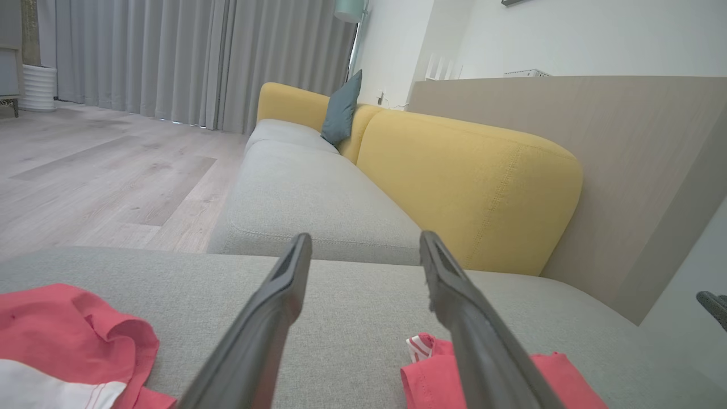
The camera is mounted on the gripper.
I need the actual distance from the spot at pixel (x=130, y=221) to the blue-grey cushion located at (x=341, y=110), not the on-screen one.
about 1.305m
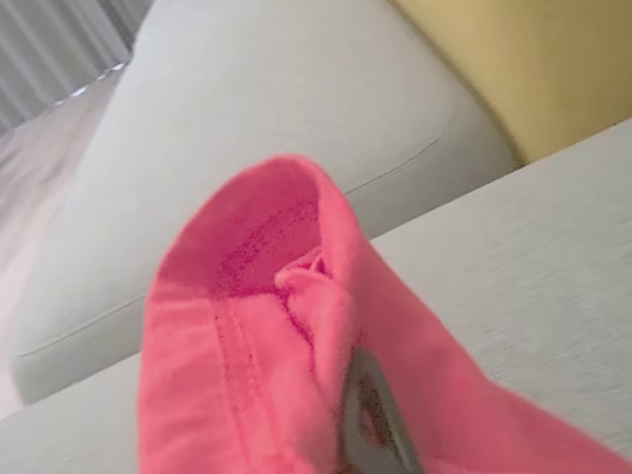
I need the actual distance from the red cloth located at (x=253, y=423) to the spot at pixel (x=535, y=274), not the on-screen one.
about 0.247m
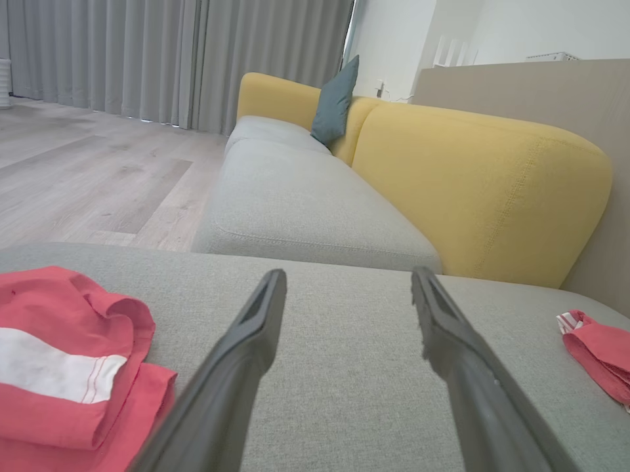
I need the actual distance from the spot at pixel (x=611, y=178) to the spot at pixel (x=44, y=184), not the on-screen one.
about 2.025m
